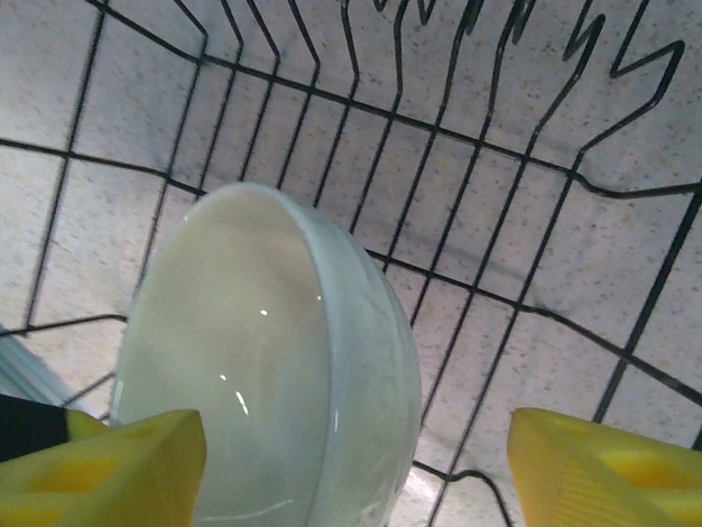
Question: If I'm looking through this camera, how far away is the surface at column 486, row 505 in cm?
Answer: 27.2

Question: Measure the straight-line distance from the surface at column 120, row 255 to the surface at column 504, row 165. Answer in cm.
Answer: 27.0

Question: Which sits in front relative to the camera, the surface at column 504, row 165 or the surface at column 120, row 255?
Answer: surface at column 504, row 165

Question: Let me know the depth of the surface at column 408, row 259. Answer in cm.
Answer: 27.4

Question: What depth does the camera see the surface at column 454, row 103 at in cm?
Answer: 26.2

Question: depth from camera for the surface at column 122, row 141
Answer in cm.
Answer: 31.3

Question: From this vantage point, how far off is the surface at column 49, row 31 in cm?
Answer: 32.1

Question: Next, the distance between the surface at column 454, row 103 and the surface at column 486, row 505. Answer in cm.
Answer: 24.8

